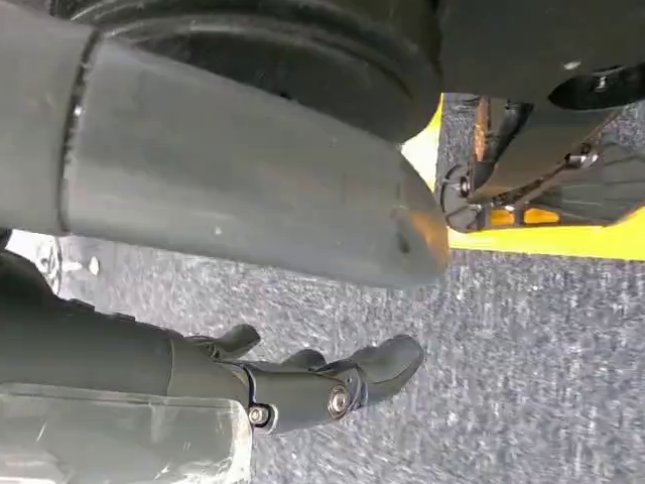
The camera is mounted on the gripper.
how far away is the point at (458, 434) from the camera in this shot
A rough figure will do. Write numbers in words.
sixty centimetres

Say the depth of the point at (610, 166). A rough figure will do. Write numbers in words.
fifty-one centimetres

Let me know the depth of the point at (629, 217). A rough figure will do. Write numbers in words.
fifty-one centimetres

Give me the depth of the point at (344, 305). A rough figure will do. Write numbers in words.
seventy-five centimetres

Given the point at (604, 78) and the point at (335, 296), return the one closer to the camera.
the point at (604, 78)

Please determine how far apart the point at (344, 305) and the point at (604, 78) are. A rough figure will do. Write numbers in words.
fifty-seven centimetres

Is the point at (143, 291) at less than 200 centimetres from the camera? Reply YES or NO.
YES

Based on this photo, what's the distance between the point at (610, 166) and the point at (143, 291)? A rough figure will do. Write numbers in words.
one hundred seven centimetres

